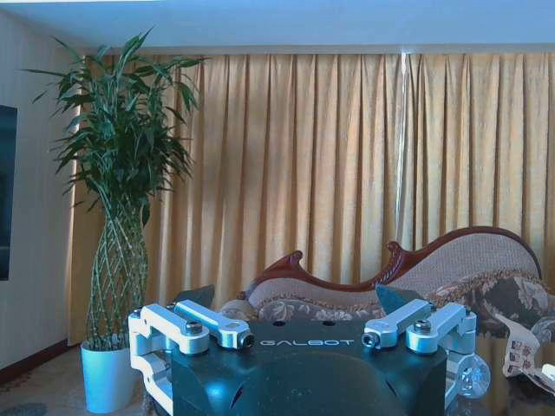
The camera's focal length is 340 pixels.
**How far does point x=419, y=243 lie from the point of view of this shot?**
Point x=419, y=243 sits about 8.1 ft away.

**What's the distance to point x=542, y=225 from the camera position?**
Point x=542, y=225 sits about 7.9 ft away.

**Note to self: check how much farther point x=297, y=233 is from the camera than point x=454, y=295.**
That's about 2.9 ft.

